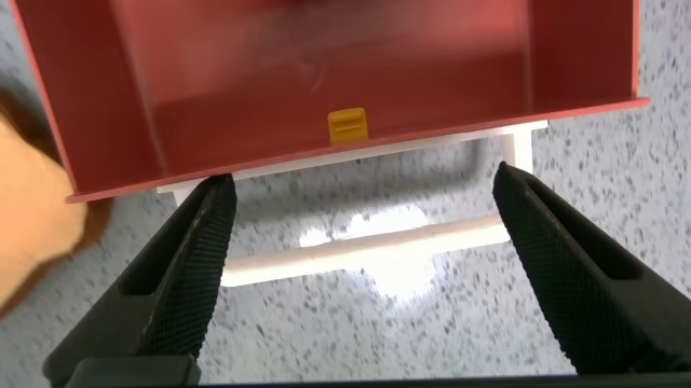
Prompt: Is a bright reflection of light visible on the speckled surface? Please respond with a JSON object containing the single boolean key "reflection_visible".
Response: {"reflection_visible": true}

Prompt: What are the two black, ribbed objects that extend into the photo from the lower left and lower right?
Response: They are the fingers of a gripper.

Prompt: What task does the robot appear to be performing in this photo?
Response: The robot appears to be positioning itself at the pale handle of a red drawer, perhaps to open or close it.

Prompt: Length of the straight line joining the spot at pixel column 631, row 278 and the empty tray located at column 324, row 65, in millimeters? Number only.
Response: 145

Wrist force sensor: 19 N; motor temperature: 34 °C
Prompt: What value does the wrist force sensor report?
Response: 19 N

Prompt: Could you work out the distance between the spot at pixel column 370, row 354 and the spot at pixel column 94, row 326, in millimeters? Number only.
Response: 179

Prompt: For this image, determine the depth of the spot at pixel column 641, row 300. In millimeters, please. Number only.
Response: 66

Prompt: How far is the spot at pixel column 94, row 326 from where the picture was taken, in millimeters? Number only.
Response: 64

